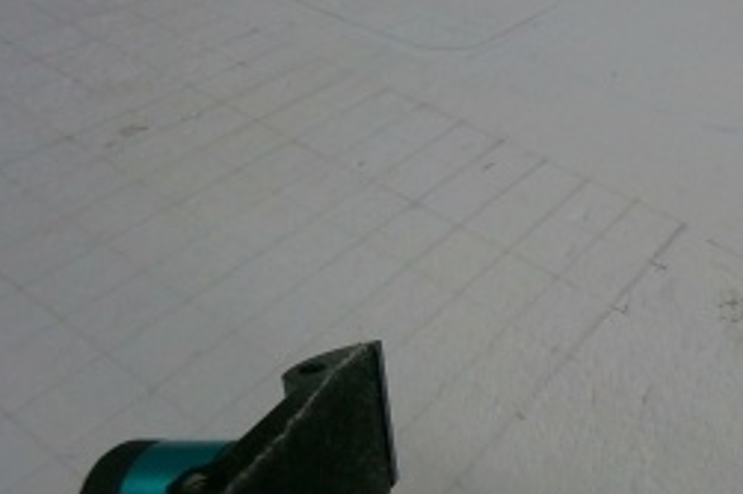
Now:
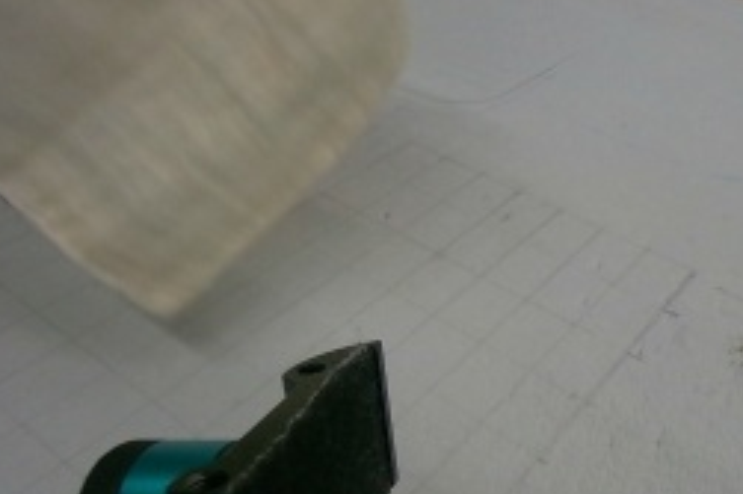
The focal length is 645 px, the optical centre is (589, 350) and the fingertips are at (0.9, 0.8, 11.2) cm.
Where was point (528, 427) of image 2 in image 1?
[506, 381]
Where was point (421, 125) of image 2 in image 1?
[399, 72]
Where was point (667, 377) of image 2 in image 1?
[654, 331]
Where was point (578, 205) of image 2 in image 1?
[564, 155]
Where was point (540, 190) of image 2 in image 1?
[523, 139]
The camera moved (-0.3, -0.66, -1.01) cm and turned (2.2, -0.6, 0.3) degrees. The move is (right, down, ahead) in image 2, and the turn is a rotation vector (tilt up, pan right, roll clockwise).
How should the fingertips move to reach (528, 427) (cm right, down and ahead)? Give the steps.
Match in image 1: (506, 381)
Lens distortion: small
With the camera's turn undone = (506, 381) rotated by (-2.2, 0.6, -0.3) degrees = (513, 406)
Parallax in y = 406 - 427 = -21 px
Pixels from centre = 406 - 350 = 56 px
Depth = (focal length * move down - pixels from centre * move ahead) / parallax = (645 * (-0.66) - 56 * (-1.01)) / (-21) = (-425.7 - (-56.56)) / (-21) = -369.14 / (-21) = 17.6 cm
Right of the camera = (x - centre x) * depth / focal length = (528 - 589) * 17.6 / 645 = -1.7 cm
Down from the camera = (y - centre y) * depth / focal length = (427 - 350) * 17.6 / 645 = 2.1 cm
Offset = (right, down, depth) - fingertips = (-1.7, 2.1, 17.6) - (0.9, 0.8, 11.2) = (-2.6, 1.3, 6.4) cm
Between the fingers? no
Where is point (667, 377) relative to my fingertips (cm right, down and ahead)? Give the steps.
Match in image 1: (654, 331)
Lens distortion: small
With the camera's turn undone = (654, 331) rotated by (-2.2, 0.6, -0.3) degrees = (661, 355)
Parallax in y = 355 - 377 = -22 px
Pixels from centre = 355 - 350 = 5 px
Depth = (focal length * move down - pixels from centre * move ahead) / parallax = (645 * (-0.66) - 5 * (-1.01)) / (-22) = (-425.7 - (-5.05)) / (-22) = -420.65 / (-22) = 19.1 cm
Right of the camera = (x - centre x) * depth / focal length = (667 - 589) * 19.1 / 645 = 2.3 cm
Down from the camera = (y - centre y) * depth / focal length = (377 - 350) * 19.1 / 645 = 0.8 cm
Offset = (right, down, depth) - fingertips = (2.3, 0.8, 19.1) - (0.9, 0.8, 11.2) = (1.4, 0.0, 7.9) cm
Between the fingers? no
